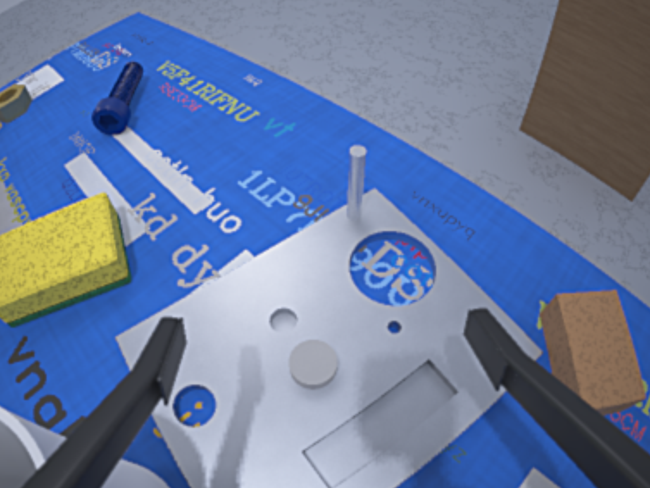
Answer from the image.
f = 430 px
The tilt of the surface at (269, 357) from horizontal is 0°.
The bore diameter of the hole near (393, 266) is 48 mm.
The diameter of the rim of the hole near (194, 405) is 21 mm.
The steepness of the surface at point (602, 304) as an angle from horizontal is 0°.
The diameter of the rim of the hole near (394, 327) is 7 mm.
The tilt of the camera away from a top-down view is 36°.
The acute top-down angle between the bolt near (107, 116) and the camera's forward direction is 3°.
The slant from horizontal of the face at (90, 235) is 0°.
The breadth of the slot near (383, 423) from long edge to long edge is 22 mm.
